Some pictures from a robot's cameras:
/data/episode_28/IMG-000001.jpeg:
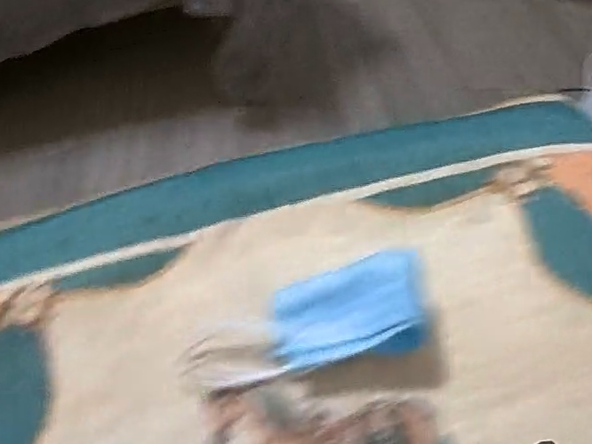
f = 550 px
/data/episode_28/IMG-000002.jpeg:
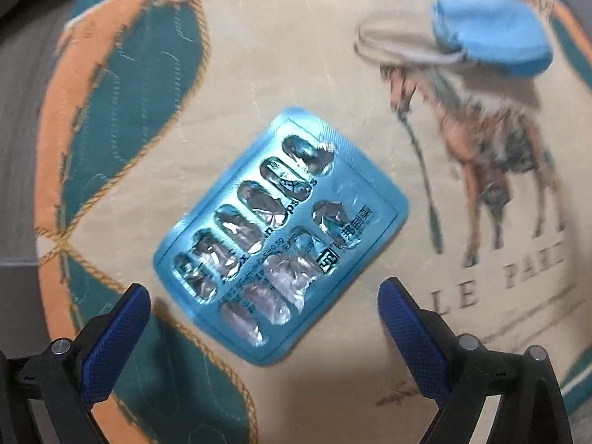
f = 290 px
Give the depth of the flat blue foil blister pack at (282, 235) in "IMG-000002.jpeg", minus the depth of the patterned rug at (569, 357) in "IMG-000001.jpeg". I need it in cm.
-16.1 centimeters
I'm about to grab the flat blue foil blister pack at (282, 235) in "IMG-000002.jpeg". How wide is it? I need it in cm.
6.8 centimeters
